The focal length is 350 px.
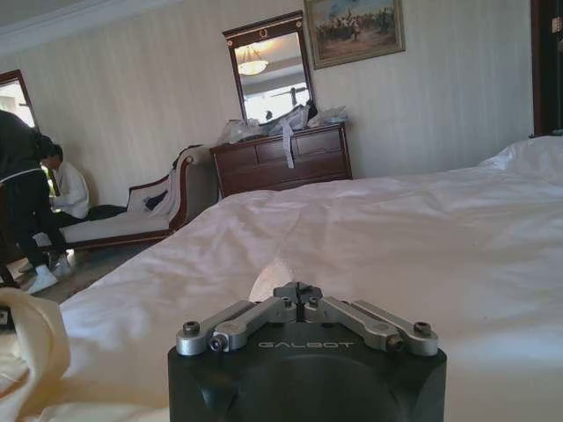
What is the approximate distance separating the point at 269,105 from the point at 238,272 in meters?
2.846

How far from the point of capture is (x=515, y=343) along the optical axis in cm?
31.6

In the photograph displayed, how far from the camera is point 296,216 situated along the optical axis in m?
0.955

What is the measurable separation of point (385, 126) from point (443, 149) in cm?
55.3

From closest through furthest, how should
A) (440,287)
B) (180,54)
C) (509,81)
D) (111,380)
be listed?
1. (111,380)
2. (440,287)
3. (509,81)
4. (180,54)

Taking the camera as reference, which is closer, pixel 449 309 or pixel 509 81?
pixel 449 309

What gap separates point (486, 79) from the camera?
2.863m

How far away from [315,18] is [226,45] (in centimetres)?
84.3

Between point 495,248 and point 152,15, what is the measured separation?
145.74 inches

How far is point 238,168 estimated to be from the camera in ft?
9.749

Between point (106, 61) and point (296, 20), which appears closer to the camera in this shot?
point (296, 20)

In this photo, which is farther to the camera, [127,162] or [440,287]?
[127,162]

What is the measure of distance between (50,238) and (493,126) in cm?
404.8

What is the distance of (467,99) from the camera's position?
2928 mm

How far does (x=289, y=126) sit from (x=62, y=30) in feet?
8.702

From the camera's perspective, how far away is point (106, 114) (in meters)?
3.601

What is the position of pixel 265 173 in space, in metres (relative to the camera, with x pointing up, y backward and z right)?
(0.340, -2.936, -0.106)

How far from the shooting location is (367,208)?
35.50 inches

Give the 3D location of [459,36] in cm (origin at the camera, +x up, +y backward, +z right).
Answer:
(147.1, -283.2, 150.7)

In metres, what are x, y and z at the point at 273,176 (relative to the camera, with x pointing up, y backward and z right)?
(0.316, -2.925, -0.039)

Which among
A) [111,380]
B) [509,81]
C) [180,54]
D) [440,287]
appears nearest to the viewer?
[111,380]

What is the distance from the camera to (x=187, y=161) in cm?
277.6

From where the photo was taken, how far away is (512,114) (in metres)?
2.884
